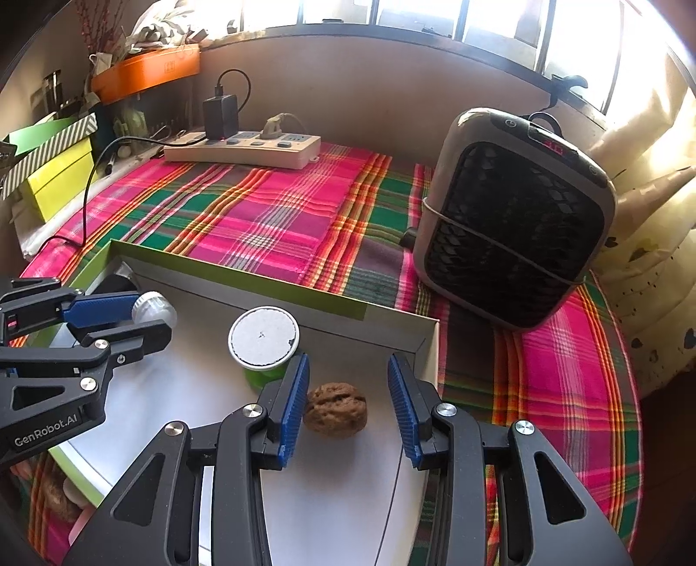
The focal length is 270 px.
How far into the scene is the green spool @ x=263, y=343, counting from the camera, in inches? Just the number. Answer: 4.5
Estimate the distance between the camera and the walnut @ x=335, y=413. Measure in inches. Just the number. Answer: 4.2
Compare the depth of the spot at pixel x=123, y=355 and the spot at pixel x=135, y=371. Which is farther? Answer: spot at pixel x=135, y=371
